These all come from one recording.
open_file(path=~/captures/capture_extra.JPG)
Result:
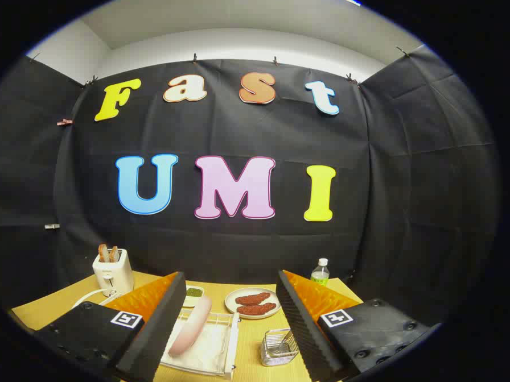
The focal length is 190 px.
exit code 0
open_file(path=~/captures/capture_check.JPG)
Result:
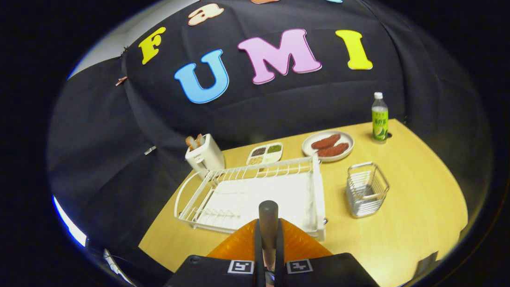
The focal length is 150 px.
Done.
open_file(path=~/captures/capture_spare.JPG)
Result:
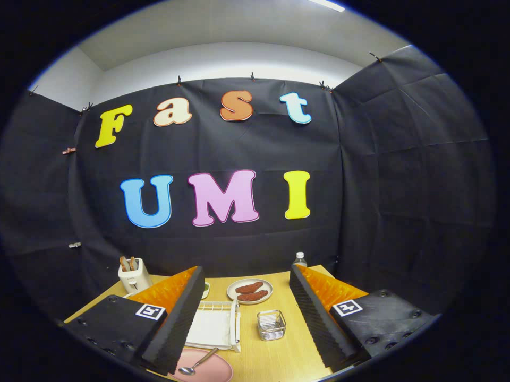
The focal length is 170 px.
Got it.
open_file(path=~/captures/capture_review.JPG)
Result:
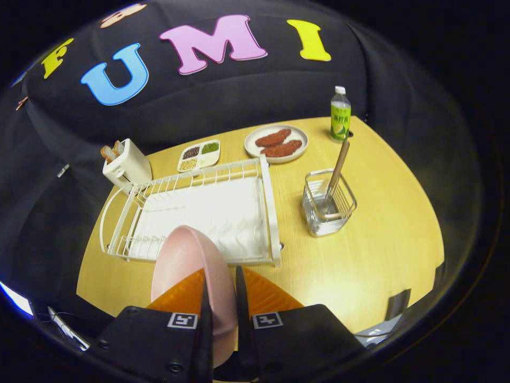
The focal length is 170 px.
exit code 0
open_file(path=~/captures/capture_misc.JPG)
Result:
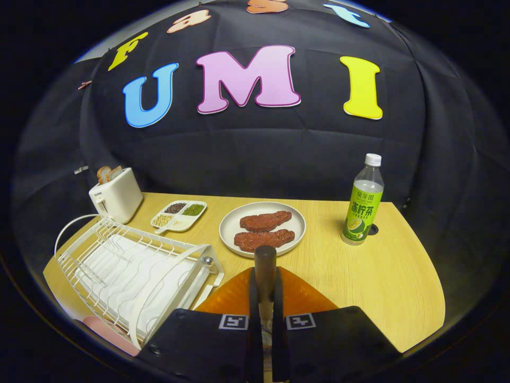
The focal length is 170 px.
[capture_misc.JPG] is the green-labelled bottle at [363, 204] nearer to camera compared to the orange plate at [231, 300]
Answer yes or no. No.
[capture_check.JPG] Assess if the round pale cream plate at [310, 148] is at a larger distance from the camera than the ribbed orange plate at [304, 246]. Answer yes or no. Yes.
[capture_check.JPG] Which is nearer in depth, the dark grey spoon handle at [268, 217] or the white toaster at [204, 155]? The dark grey spoon handle.
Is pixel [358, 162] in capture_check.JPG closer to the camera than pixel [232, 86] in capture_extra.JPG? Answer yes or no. Yes.
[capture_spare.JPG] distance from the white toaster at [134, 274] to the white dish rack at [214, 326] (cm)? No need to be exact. About 40 centimeters.
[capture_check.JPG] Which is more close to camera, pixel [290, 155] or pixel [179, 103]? Pixel [290, 155].
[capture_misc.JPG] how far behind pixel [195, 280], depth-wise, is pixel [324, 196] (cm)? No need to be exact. About 37 centimeters.
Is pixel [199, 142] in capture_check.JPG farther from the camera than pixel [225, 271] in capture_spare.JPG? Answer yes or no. No.
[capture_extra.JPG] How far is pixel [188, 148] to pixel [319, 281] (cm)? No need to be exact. About 80 centimeters.
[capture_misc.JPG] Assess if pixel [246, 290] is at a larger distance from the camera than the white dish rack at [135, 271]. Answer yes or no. No.
